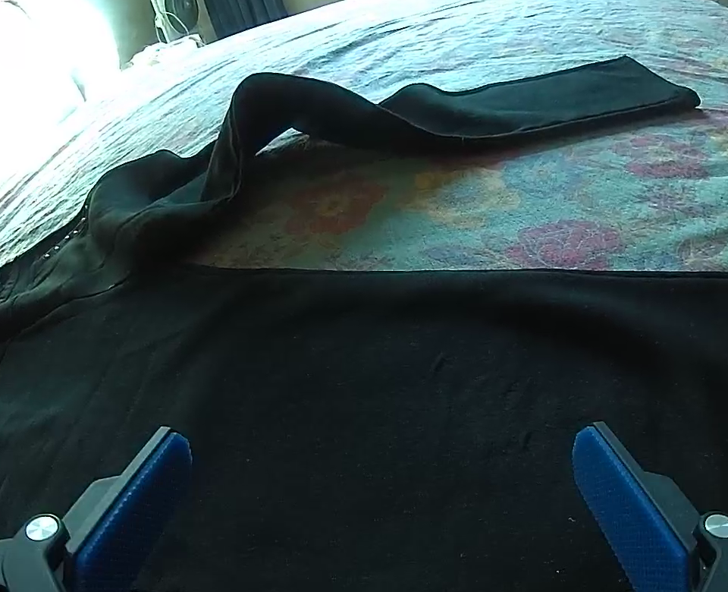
Estimate the camera's range to the spot at pixel (149, 217).
a. 34 centimeters
b. 22 centimeters
c. 15 centimeters
Answer: a.
Estimate the camera's range to the spot at pixel (34, 314).
a. 24 centimeters
b. 51 centimeters
c. 75 centimeters
d. 35 centimeters
Answer: d.
Estimate the camera's range to the spot at pixel (605, 265).
a. 14 centimeters
b. 23 centimeters
Answer: b.
Estimate the camera's range to the spot at pixel (631, 111).
a. 34 centimeters
b. 73 centimeters
c. 160 centimeters
d. 15 centimeters
Answer: a.
